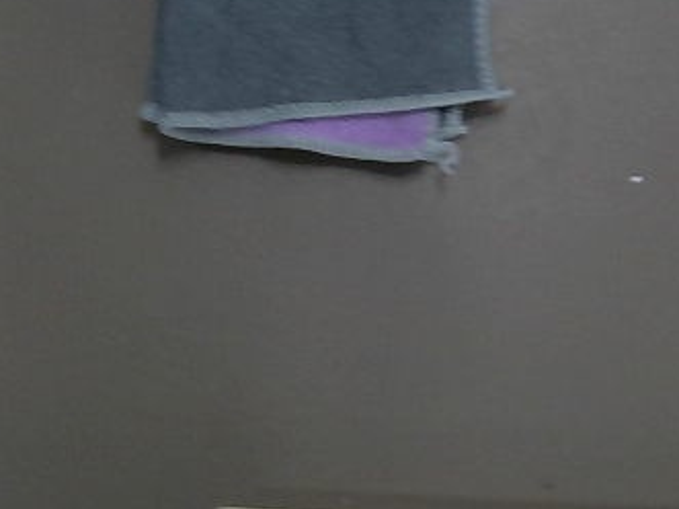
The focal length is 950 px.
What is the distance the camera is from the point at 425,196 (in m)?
0.369

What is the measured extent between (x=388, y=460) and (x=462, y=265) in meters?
0.079

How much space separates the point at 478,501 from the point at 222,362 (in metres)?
0.109

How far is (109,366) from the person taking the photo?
357 millimetres

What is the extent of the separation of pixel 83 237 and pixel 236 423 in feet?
0.305

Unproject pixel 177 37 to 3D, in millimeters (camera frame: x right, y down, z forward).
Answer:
(-62, -82, 369)

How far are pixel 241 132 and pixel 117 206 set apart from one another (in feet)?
0.181

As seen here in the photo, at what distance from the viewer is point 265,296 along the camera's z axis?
362 mm

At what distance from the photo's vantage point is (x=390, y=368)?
0.356 m

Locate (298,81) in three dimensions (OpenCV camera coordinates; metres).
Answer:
(-0.016, -0.066, 0.369)

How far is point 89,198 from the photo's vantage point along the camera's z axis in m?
0.369

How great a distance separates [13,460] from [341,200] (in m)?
0.157

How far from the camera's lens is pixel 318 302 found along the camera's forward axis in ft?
1.186

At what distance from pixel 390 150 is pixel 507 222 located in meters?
0.053

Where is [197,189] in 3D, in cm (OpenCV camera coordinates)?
(-5.5, -2.5, 37.0)

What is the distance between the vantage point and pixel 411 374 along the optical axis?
356 mm

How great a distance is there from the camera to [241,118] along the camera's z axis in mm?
365

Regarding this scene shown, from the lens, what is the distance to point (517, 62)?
14.96 inches

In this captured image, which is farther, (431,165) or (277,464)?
(431,165)

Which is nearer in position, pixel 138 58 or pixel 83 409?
pixel 83 409
